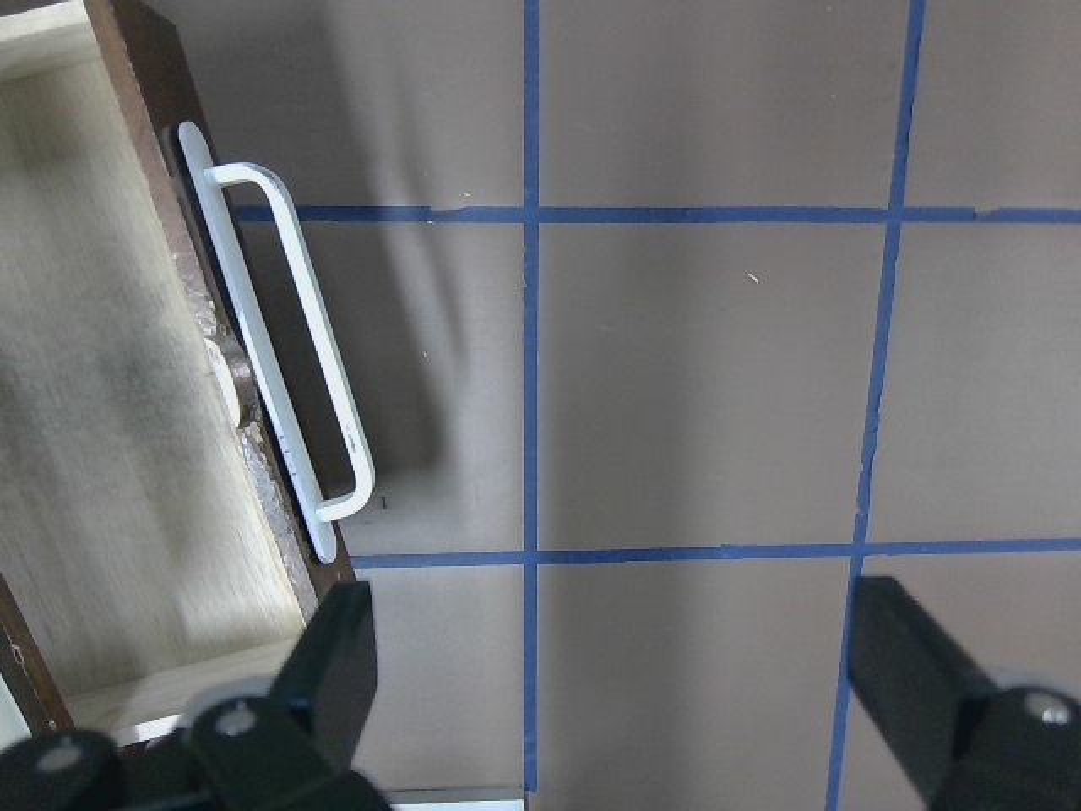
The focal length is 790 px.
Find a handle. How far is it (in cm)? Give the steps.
Position in the image: (211, 178)
Edge pixels: (233, 163), (347, 515)
Size in the image = √((347 − 233)² + (515 − 163)²) = 370 px
True size ≈ 16.3 cm
Depth = focal length × true size / size in the image = 790 × 16.3 / 370 = 34.8 cm
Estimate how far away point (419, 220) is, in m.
0.496
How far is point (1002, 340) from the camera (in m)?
0.540
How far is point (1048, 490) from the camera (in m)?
0.571
